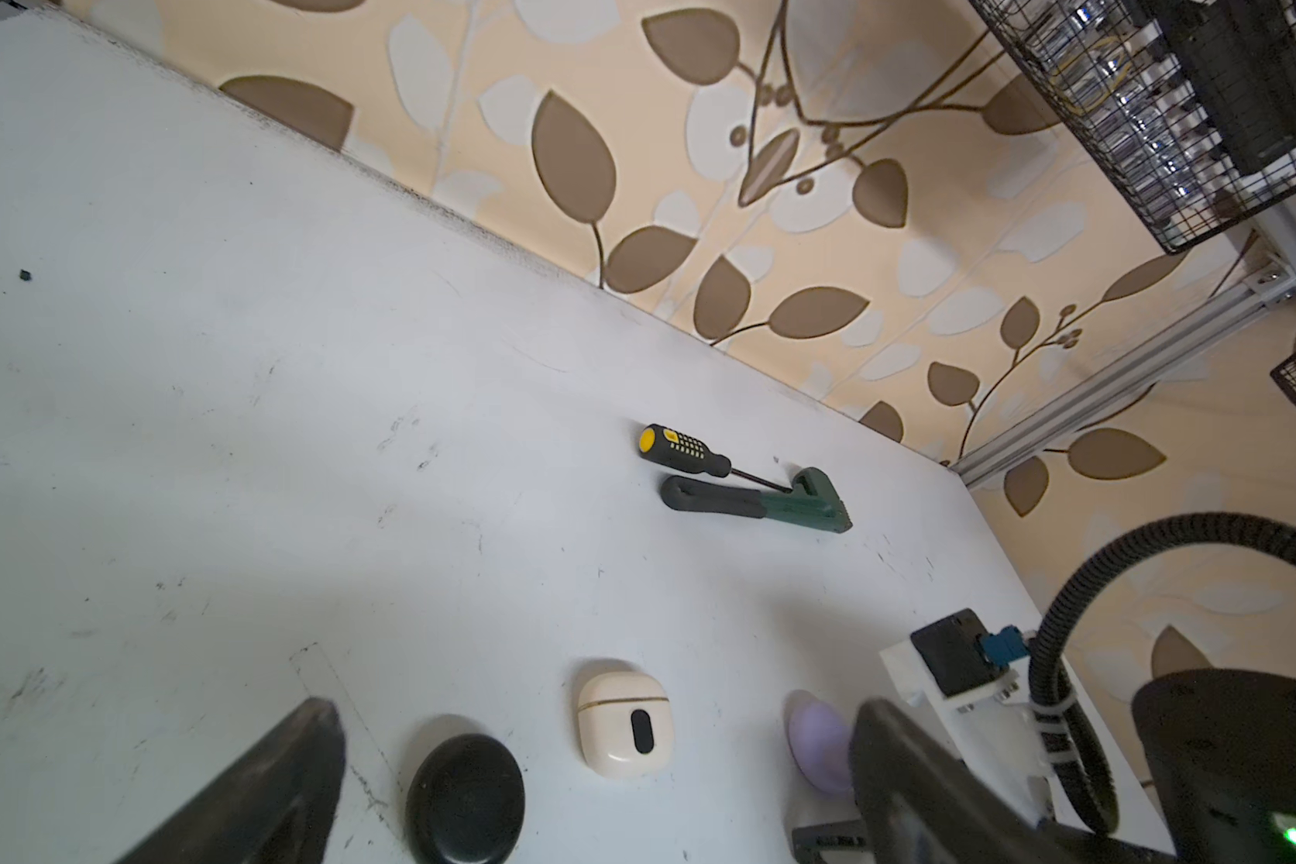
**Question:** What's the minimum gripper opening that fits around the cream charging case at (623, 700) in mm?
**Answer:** 51

